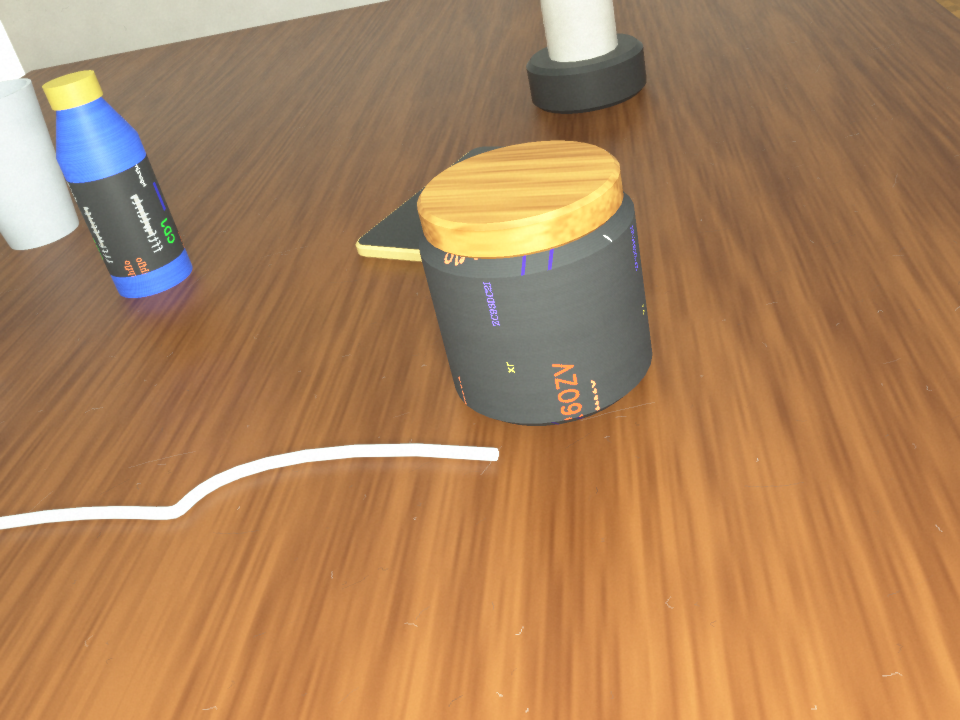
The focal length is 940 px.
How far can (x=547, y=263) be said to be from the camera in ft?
1.147

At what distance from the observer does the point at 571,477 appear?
36.4 cm

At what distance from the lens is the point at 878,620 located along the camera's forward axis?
0.281 m

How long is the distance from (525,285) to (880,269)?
196 millimetres

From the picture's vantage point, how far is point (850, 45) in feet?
2.357

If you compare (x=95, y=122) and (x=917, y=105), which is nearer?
(x=95, y=122)

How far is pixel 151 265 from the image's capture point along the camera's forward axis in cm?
58.3

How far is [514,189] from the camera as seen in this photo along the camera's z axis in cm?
36.8

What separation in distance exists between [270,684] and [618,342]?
182 millimetres

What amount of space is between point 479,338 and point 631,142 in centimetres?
32.1

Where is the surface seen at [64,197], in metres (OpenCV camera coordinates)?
(-0.315, -0.123, 0.713)

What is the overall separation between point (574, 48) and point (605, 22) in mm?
29

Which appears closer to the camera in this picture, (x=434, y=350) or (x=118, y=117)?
(x=434, y=350)

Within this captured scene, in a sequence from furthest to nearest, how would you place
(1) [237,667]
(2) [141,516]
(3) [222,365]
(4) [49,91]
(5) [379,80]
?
(5) [379,80], (4) [49,91], (3) [222,365], (2) [141,516], (1) [237,667]

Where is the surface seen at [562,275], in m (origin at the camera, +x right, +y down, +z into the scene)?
(0.031, -0.032, 0.352)

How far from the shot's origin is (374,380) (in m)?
0.453

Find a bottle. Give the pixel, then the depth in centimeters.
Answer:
(115, 189), 55.5 centimeters

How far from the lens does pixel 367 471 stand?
39.4 cm
